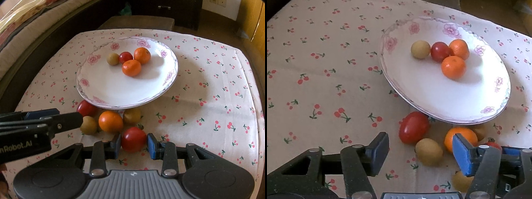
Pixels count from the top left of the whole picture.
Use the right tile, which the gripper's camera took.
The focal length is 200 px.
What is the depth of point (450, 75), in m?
0.265
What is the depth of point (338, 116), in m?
0.201
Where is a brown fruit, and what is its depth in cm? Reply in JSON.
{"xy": [420, 49], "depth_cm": 26.8}
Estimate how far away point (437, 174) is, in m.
0.198
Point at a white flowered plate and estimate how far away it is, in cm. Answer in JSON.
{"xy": [449, 97], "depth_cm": 25.5}
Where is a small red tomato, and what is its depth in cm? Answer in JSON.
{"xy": [439, 51], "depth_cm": 27.1}
